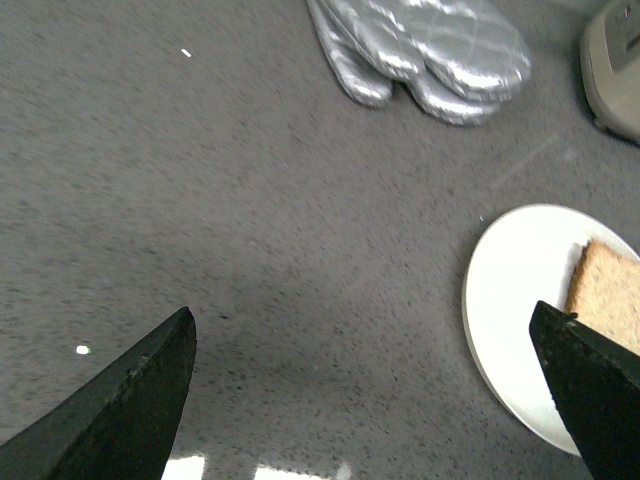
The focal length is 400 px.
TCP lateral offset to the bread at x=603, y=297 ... 8.3 inches to the right
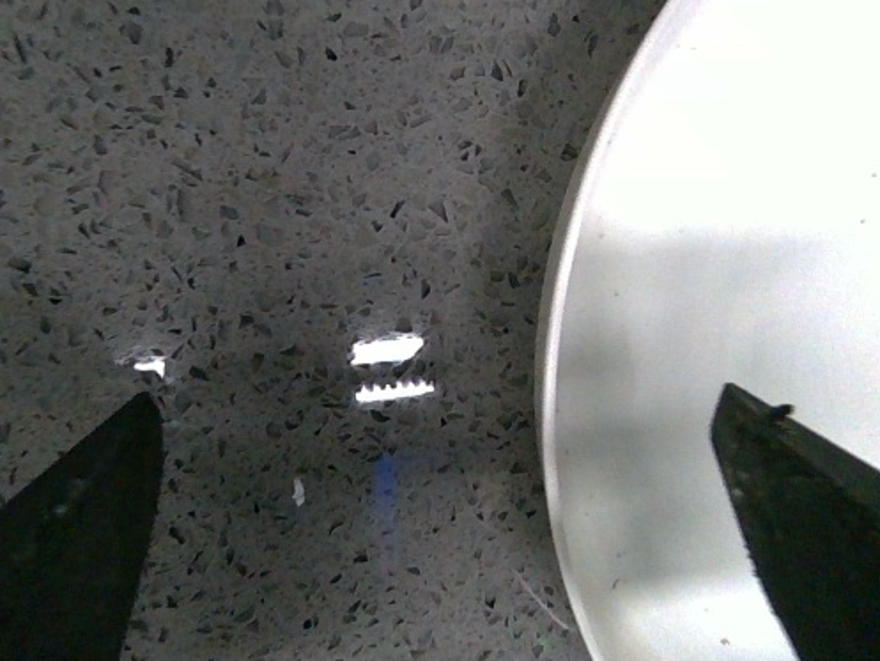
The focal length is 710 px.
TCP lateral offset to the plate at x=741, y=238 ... 2.1 inches to the right
